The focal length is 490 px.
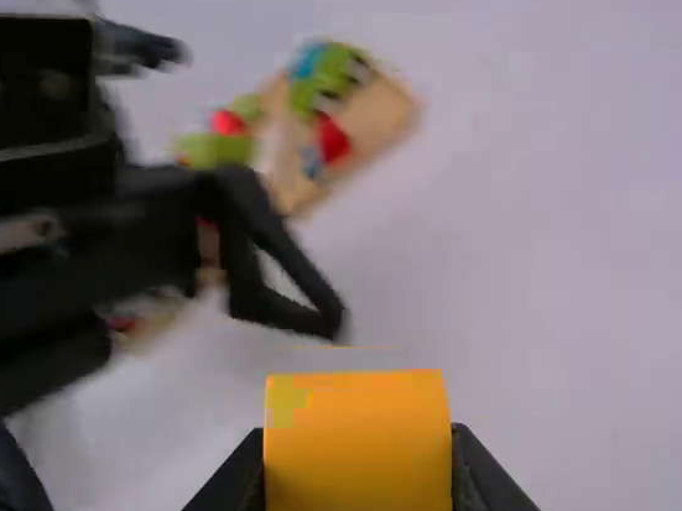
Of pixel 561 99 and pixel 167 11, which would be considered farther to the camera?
pixel 167 11

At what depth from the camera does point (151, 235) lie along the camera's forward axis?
0.584 feet

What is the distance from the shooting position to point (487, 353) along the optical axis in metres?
0.277

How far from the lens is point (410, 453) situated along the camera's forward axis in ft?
0.253

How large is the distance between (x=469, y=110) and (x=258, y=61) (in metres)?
0.409

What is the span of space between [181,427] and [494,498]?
0.369 meters

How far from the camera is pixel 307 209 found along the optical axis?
0.477m

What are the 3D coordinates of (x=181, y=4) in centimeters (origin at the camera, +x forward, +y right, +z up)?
(65.8, -21.1, 33.2)

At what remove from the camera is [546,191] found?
327 millimetres

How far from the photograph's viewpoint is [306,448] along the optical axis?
0.077 meters

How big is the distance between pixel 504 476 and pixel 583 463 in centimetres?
18.3

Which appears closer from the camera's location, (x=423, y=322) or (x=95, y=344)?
(x=95, y=344)

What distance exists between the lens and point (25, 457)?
103 mm

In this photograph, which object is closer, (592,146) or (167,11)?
(592,146)

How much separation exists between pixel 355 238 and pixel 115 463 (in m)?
0.275

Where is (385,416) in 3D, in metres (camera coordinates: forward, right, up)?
(0.080, 0.007, -0.027)

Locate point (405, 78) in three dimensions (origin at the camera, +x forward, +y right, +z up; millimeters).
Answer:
(529, 70, 191)

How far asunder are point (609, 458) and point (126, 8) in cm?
71.9

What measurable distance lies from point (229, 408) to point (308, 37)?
0.573 m

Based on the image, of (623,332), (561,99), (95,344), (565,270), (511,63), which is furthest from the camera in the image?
(511,63)

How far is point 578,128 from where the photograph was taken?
34.7 centimetres

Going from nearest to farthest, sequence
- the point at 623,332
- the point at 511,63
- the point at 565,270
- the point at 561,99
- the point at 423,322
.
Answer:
1. the point at 623,332
2. the point at 565,270
3. the point at 423,322
4. the point at 561,99
5. the point at 511,63

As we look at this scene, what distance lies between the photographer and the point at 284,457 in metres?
0.077
